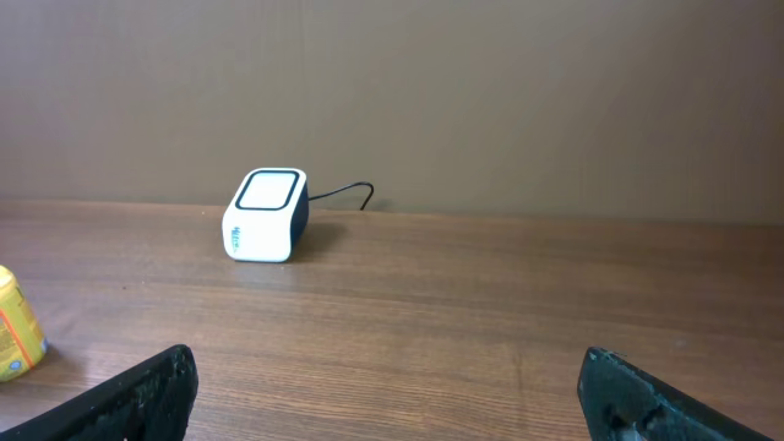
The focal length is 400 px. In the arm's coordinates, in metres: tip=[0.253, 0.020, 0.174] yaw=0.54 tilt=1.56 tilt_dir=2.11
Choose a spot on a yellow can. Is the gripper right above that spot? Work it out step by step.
Yellow can: pixel (22, 342)
Where the gripper would land: below the picture
Error right in the picture: about -0.319 m
Error up in the picture: about 0.189 m
Picture right, in the arm's axes = (cos(yaw), sin(yaw)) = (cos(0.54), sin(0.54)) = (0.858, 0.514)
Picture up, in the arm's axes = (-sin(yaw), cos(yaw)) = (-0.514, 0.858)
Move = error right * picture right + error up * picture up = -0.319 * (0.858, 0.514) + 0.189 * (-0.514, 0.858) = (-0.371, -0.002) m
Goal = tip + move = (0.253, 0.020) + (-0.371, -0.002) = (-0.118, 0.018) m
Distance to move = sqrt((-0.371)^2 + (-0.002)^2) = 0.371 m
Lined up (within 0.02 m)? 0.371 >= 0.02, so no
